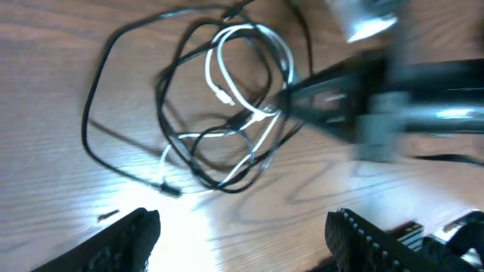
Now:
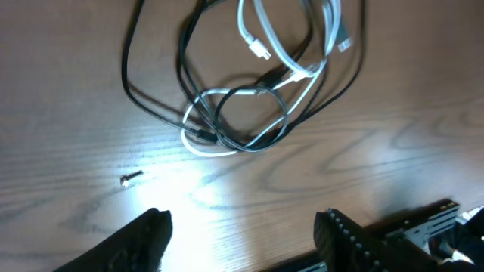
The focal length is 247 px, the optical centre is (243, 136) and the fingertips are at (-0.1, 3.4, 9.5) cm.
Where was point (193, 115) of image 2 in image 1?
[170, 156]
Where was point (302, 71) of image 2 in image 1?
[263, 112]
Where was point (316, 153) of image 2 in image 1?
[283, 185]
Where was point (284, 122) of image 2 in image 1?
[251, 159]
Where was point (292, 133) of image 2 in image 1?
[259, 167]
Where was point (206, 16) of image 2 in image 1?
[180, 69]
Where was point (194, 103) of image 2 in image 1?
[172, 143]
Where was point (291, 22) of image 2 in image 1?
[252, 73]
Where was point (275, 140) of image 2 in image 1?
[244, 175]
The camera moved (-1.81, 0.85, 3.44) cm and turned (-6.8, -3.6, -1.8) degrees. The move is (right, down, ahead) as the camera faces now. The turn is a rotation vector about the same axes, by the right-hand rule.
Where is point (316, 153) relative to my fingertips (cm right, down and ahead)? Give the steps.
Match in image 1: (283, 185)
Lens distortion: small
Corrected for the turn = (283, 185) rotated by (6.8, 3.6, 1.8) degrees = (297, 157)
Shift in x = 297 - 316 = -19 px
Pixels from centre = 297 - 243 = 54 px
Depth = (focal length * move right - pixels from centre * move ahead) / shift = (247 * (-1.81) - 54 * 3.44) / (-19) = (-447.07 - 185.76) / (-19) = -632.83 / (-19) = 33.3 cm
Right of the camera = (x - centre x) * depth / focal length = (316 - 243) * 33.3 / 247 = 9.8 cm
Down from the camera = (y - centre y) * depth / focal length = (153 - 136) * 33.3 / 247 = 2.3 cm
Offset = (right, down, depth) - fingertips = (9.8, 2.3, 33.3) - (-0.1, 3.4, 9.5) = (9.9, -1.1, 23.8) cm
Between the fingers? no
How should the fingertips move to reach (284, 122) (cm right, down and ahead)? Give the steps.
Match in image 1: (251, 159)
Lens distortion: small
Corrected for the turn = (251, 159) rotated by (6.8, 3.6, 1.8) degrees = (266, 130)
Shift in x = 266 - 284 = -18 px
Pixels from centre = 266 - 243 = 23 px
Depth = (focal length * move right - pixels from centre * move ahead) / shift = (247 * (-1.81) - 23 * 3.44) / (-18) = (-447.07 - 79.12) / (-18) = -526.19 / (-18) = 29.2 cm
Right of the camera = (x - centre x) * depth / focal length = (284 - 243) * 29.2 / 247 = 4.8 cm
Down from the camera = (y - centre y) * depth / focal length = (122 - 136) * 29.2 / 247 = -1.7 cm
Offset = (right, down, depth) - fingertips = (4.8, -1.7, 29.2) - (-0.1, 3.4, 9.5) = (4.9, -5.1, 19.7) cm
Between the fingers? no
